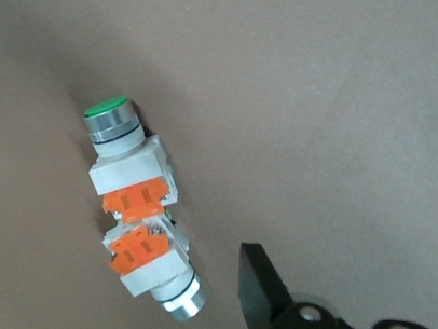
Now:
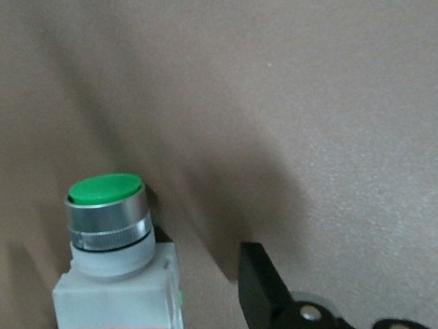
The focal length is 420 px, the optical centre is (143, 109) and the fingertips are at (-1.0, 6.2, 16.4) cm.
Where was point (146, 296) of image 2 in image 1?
[143, 159]
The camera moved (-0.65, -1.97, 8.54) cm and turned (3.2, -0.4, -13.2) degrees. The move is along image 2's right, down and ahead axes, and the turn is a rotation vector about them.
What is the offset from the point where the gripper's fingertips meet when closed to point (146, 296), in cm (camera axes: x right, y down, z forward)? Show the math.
Match in image 1: (143, 159)
Lens distortion: small
With the camera's turn undone = (143, 159) rotated by (-3.2, 0.4, 13.2) degrees = (132, 182)
Disparity in y = 182 - 296 = -114 px
Pixels from centre = 182 - 109 = 73 px
Depth = (focal length × move down - pixels from centre × move ahead) / disparity = (420 × (-1.97) - 73 × 8.54) / (-114) = (-827.4 - 623.42) / (-114) = -1450.82 / (-114) = 12.7 cm
Right of the camera = (x - centre x) × depth / focal length = (146 - 143) × 12.7 / 420 = 0.1 cm
Down from the camera = (y - centre y) × depth / focal length = (296 - 109) × 12.7 / 420 = 5.7 cm
Offset = (right, down, depth) - fingertips = (0.1, 5.7, 12.7) - (-1.0, 6.2, 16.4) = (1.1, -0.5, -3.7) cm
If I closed now, would that point be between the fingertips? maybe
